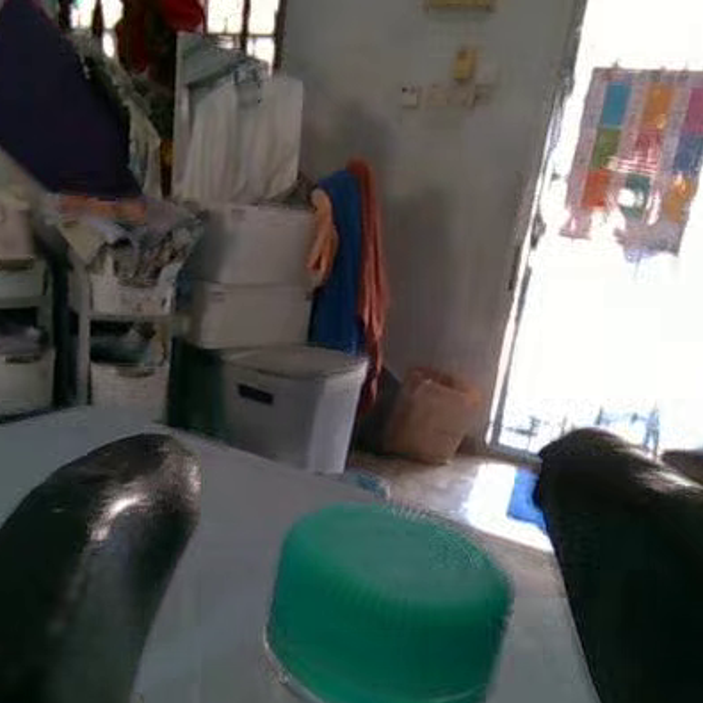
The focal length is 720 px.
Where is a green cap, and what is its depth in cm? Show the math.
Position in the image: (388, 618)
Edge pixels: (276, 586), (500, 644)
Span in pixels = √((500 - 276)² + (644 - 586)²) = 231 px
Real span ≈ 2.8 cm
Depth = focal length × real span / span in pixels = 720 × 2.8 / 231 = 8.7 cm
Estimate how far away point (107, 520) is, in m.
0.069
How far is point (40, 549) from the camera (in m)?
0.062
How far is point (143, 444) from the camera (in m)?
0.088
